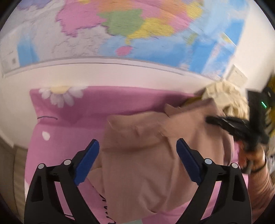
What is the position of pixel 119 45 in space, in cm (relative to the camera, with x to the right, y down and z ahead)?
(-4.3, -15.3, 21.2)

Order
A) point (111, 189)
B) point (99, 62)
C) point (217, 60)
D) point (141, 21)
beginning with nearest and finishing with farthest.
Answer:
point (111, 189) < point (141, 21) < point (99, 62) < point (217, 60)

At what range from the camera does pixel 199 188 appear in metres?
0.042

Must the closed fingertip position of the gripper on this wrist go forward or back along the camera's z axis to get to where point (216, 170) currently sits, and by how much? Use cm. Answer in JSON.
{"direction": "back", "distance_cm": 7.9}

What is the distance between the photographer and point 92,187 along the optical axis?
0.166m

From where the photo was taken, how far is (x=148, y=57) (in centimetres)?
24.6

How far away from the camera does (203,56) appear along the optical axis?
0.254 meters

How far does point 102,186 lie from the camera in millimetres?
155

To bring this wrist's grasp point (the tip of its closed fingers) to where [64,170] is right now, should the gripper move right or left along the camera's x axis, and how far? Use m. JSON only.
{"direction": "left", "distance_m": 0.054}

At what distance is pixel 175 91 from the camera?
352 millimetres

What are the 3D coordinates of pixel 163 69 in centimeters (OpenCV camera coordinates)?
(7.3, -12.0, 28.0)

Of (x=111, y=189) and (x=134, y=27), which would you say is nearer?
(x=111, y=189)

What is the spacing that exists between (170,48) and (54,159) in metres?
0.404

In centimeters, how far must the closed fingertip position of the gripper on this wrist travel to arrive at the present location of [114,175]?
9.8

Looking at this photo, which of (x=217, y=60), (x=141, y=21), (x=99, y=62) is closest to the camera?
(x=141, y=21)

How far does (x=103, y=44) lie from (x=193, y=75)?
289 mm

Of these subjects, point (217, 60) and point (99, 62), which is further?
point (217, 60)

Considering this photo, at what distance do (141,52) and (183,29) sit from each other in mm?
130

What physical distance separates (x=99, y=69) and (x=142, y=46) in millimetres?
123

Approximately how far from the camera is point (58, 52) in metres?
0.177

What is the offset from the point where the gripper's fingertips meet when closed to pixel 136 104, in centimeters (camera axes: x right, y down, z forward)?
(-0.4, -5.6, 20.3)

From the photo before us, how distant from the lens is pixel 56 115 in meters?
0.287

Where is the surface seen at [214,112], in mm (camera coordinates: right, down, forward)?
(182, 3, 203)

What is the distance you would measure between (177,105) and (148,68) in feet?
0.615

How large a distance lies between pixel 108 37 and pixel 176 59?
0.188m

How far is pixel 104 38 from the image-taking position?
191mm

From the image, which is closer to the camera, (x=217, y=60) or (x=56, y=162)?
(x=56, y=162)
